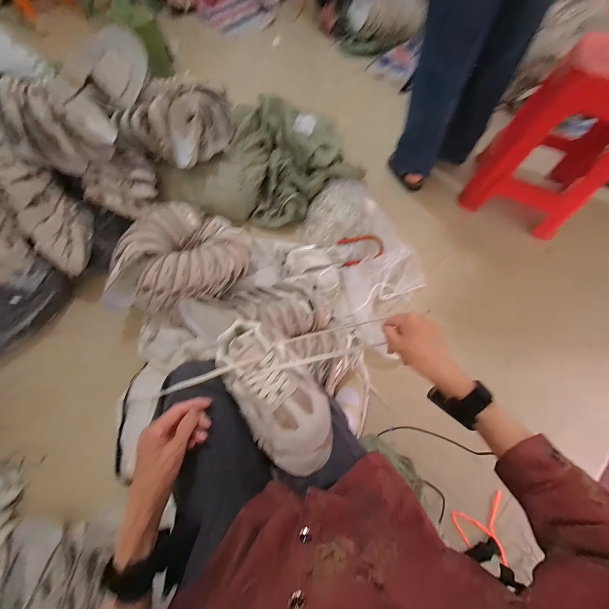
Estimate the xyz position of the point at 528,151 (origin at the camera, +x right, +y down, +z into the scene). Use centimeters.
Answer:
(74.7, -50.9, 85.7)

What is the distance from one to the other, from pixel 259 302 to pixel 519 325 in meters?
1.059

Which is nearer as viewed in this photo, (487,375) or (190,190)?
(190,190)

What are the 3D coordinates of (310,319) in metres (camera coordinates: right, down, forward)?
(0.018, 0.046, 0.786)

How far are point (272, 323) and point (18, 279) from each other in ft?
2.601

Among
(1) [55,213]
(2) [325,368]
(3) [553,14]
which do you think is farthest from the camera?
(3) [553,14]

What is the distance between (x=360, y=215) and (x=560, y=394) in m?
0.922

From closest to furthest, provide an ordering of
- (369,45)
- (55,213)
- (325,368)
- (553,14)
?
1. (325,368)
2. (55,213)
3. (553,14)
4. (369,45)

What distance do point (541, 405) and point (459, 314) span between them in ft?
1.592

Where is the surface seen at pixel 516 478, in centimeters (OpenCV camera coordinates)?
(23.7, 19.5, 28.8)

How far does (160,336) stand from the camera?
0.845 metres

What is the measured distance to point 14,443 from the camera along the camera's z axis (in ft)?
2.443

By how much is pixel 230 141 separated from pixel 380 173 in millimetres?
775

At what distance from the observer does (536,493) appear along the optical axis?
0.882 ft

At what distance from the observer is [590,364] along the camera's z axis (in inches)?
33.52

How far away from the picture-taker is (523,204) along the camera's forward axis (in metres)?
1.052

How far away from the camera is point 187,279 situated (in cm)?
76.7

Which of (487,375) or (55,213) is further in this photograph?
(487,375)

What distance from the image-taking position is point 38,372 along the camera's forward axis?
0.839 m

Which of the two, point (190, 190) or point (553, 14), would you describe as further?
point (553, 14)

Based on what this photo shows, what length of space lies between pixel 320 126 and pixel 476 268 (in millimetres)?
957

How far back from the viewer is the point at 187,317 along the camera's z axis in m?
0.809

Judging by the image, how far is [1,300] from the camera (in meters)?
0.771
